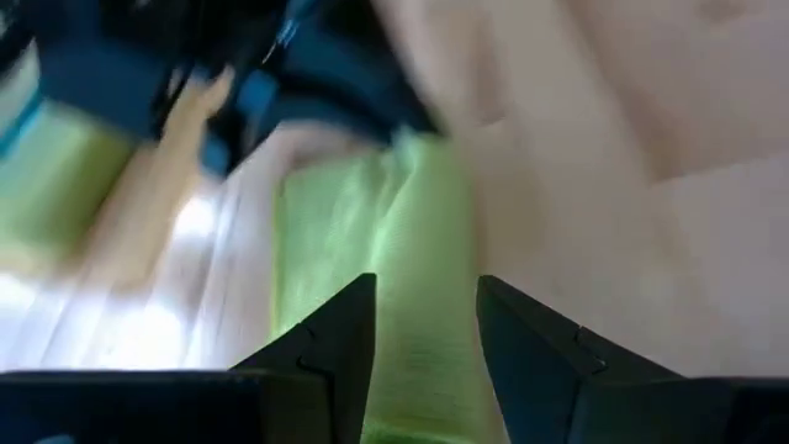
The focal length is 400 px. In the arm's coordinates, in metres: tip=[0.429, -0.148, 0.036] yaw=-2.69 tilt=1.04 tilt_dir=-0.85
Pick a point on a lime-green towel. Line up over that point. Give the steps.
Lime-green towel: pixel (374, 209)
Where the gripper would land: (479, 345)
Error right in the picture ≈ -0.042 m
Error up in the picture ≈ 0.072 m
Picture right, in the arm's axes = (cos(yaw), sin(yaw)) = (cos(-2.69), sin(-2.69)) = (-0.900, -0.436)
Picture up, in the arm's axes = (-sin(yaw), cos(yaw)) = (0.436, -0.900)
Move = error right · picture right + error up · picture up = -0.042 · (-0.900, -0.436) + 0.072 · (0.436, -0.900) = (0.069, -0.046) m
New position = tip + move = (0.429, -0.148) + (0.069, -0.046) = (0.498, -0.194) m
Length of the move = √(0.069² + (-0.046)²) = 0.083 m
Lined up already (within 0.02 m)? 0.083 ≥ 0.02, so no
